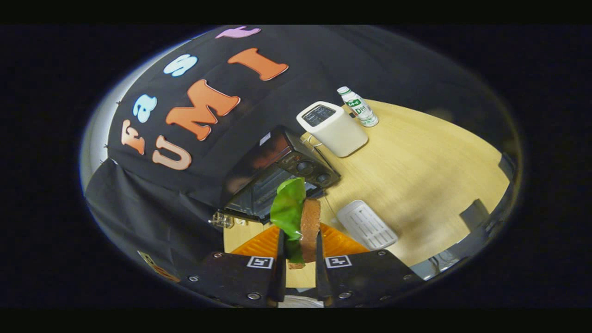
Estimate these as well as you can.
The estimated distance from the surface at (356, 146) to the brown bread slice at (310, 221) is 0.366 m.
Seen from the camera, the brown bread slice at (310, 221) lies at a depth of 0.118 m.
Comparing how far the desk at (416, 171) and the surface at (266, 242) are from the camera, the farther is the desk at (416, 171).
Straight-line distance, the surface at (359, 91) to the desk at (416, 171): 0.586 m.
